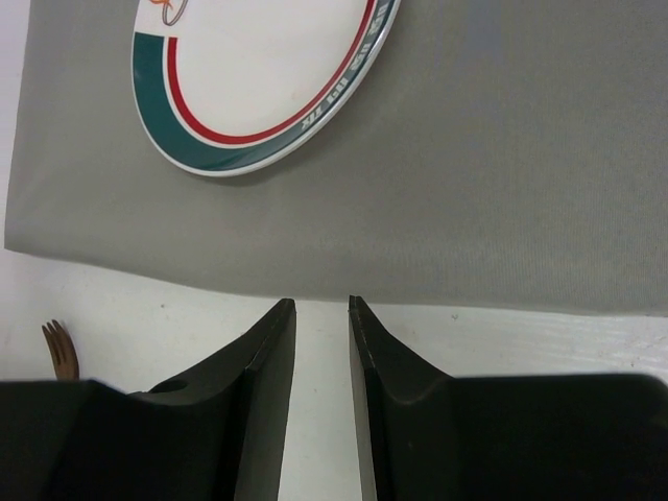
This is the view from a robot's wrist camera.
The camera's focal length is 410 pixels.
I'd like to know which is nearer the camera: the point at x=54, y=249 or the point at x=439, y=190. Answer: the point at x=439, y=190
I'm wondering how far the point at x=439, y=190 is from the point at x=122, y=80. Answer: about 252mm
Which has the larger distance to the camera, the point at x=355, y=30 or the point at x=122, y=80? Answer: the point at x=122, y=80
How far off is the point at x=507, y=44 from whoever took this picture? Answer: about 201mm
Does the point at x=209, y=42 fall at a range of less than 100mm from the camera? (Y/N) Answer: N
